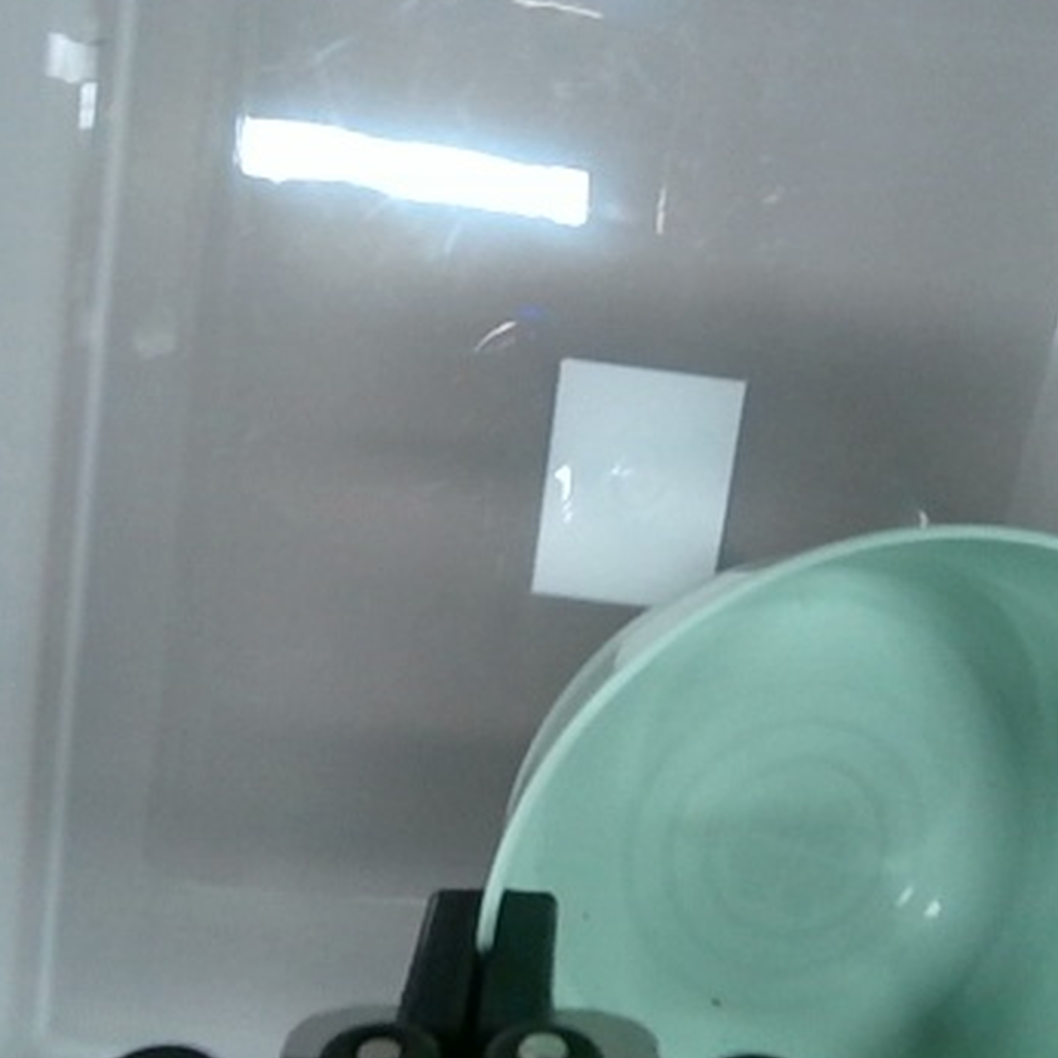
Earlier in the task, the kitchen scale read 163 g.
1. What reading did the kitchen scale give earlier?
The kitchen scale read 163 g.
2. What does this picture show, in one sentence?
It shows a black two-fingered gripper pinching the rim of an empty-looking mint green bowl above a glossy grey surface.
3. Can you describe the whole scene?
A black gripper at the bottom edge is holding the rim of a light green bowl, which fills the lower right of the view. Behind it is a shiny, scuffed grey surface with a white rectangular patch on it. A bright strip of light reflects off the surface near the top.
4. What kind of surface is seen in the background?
A shiny, scratched grey surface
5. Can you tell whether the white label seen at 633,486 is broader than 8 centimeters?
no
